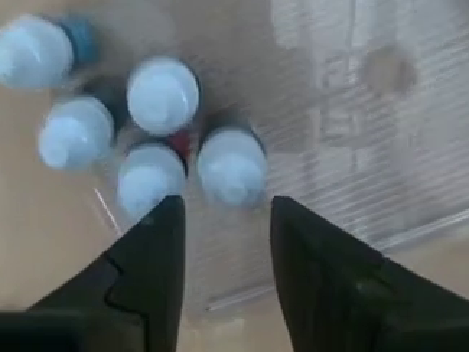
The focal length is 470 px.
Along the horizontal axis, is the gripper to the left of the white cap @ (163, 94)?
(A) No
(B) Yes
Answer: A
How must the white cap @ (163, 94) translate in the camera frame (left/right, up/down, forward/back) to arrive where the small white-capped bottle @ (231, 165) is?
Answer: 1.6 cm to the right; 1.7 cm down; 0.3 cm forward
